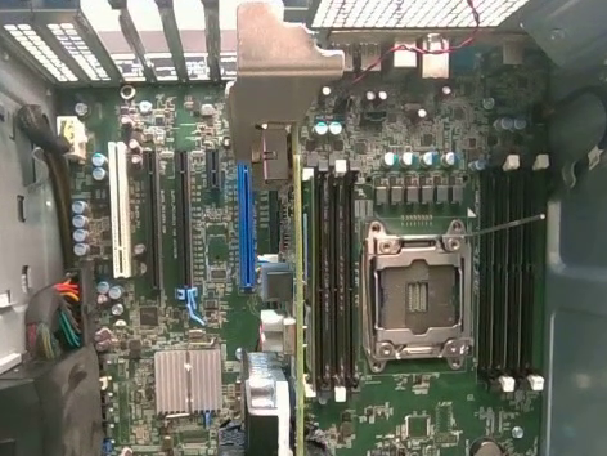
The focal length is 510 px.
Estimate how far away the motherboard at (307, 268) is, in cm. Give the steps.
Real size ≈ 30.6 cm
Edge pixels: (91, 267), (540, 270)
Size in pixels = √((540 − 91)² + (270 − 267)²) = 449 px
Depth = focal length × real size / size in pixels = 510 × 30.6 / 449 = 34.8 cm
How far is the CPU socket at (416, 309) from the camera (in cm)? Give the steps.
Real size ≈ 8.3 cm
Edge pixels: (416, 236), (416, 358)
Size in pixels = 358 − 236 = 122 px
Depth = focal length × real size / size in pixels = 510 × 8.3 / 122 = 34.7 cm
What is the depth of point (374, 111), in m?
0.327
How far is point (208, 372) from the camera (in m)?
0.342
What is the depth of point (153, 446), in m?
0.349
